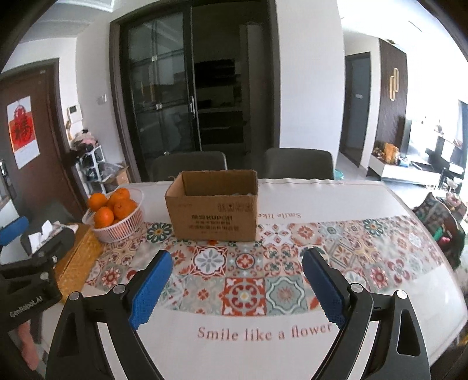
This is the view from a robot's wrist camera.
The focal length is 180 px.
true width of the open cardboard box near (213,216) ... 23 centimetres.
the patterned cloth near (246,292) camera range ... 37 centimetres.
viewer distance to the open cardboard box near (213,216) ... 45 centimetres.
